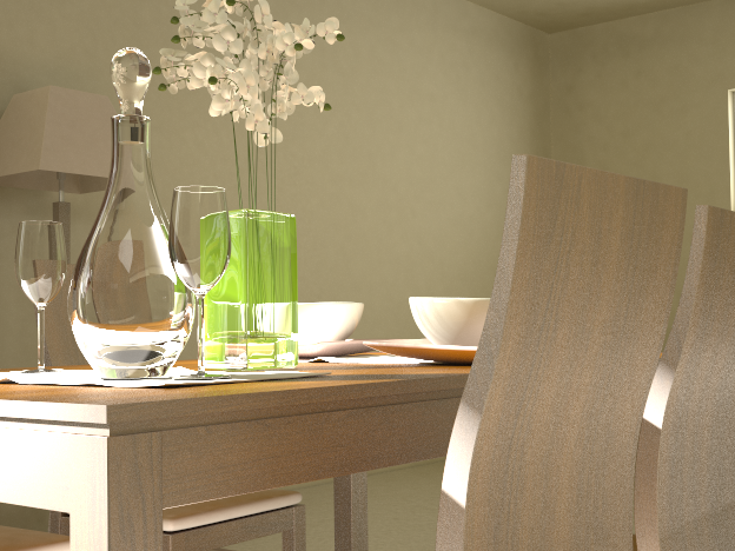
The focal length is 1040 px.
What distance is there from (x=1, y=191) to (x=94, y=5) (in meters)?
0.97

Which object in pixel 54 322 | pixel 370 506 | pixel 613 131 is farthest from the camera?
pixel 613 131

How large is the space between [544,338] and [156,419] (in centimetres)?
39

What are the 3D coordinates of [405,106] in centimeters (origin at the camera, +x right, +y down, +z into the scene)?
(24, -103, 637)

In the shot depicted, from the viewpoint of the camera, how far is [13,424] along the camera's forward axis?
3.50 ft

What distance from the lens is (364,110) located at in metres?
6.08

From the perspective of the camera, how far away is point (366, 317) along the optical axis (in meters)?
6.02

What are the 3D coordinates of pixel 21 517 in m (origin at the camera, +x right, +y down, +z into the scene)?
(-1.40, 0.99, 4.38)

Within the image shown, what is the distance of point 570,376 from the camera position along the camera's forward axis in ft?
3.64

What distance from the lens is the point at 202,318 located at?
1.30m

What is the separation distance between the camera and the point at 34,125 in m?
4.02

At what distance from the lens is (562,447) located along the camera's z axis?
1.14 meters

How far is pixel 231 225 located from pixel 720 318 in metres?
0.76

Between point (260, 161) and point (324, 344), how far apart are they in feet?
11.8

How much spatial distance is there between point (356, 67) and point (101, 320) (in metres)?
4.91

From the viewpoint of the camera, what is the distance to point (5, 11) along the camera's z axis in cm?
443

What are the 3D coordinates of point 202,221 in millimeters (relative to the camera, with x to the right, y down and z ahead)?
(-196, -64, 1271)

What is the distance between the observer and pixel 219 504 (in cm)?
229

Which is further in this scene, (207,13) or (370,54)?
(370,54)

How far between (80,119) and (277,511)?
223cm

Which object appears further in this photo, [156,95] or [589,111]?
[589,111]

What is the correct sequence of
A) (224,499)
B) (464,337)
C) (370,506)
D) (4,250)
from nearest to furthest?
(464,337) → (224,499) → (4,250) → (370,506)
